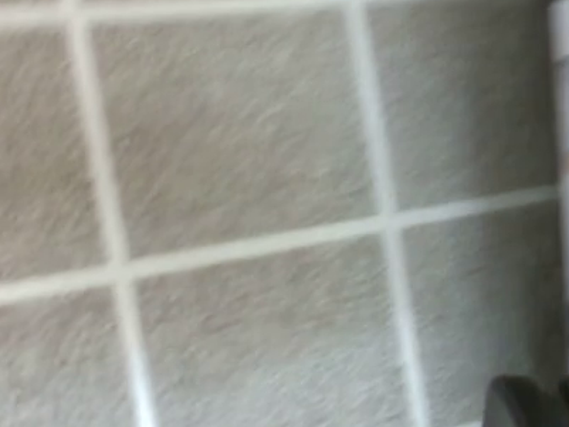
The estimated depth of the surface at (453, 105) from the camera is 190 mm.
The estimated depth of the surface at (136, 353) from the camera is 152 mm.
The estimated depth of the surface at (85, 393) from the camera is 147 mm.
The estimated depth of the surface at (128, 84) from the camera is 155 mm.
The estimated depth of the surface at (329, 139) from the camera is 175 mm.
